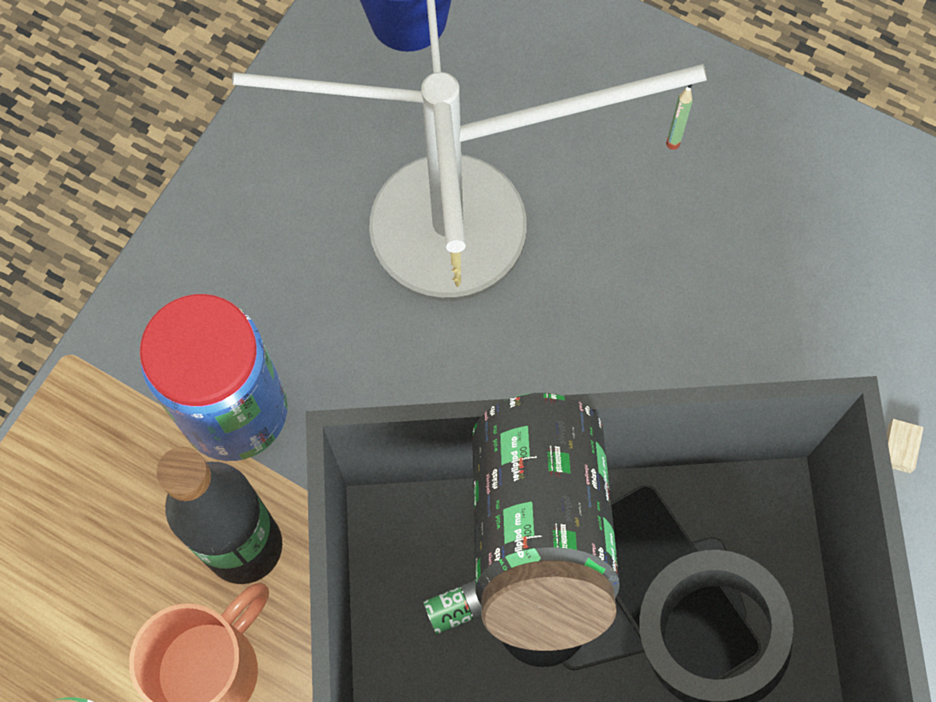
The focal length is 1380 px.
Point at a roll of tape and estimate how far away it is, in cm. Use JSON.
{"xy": [722, 575], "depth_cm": 97.8}
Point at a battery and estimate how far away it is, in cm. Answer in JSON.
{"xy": [453, 608], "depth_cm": 101.1}
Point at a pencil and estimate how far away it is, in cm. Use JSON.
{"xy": [679, 119], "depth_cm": 98.9}
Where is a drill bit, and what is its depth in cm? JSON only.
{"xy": [457, 268], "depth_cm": 91.2}
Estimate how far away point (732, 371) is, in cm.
109.9
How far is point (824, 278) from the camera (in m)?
1.124
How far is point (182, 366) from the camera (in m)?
0.942
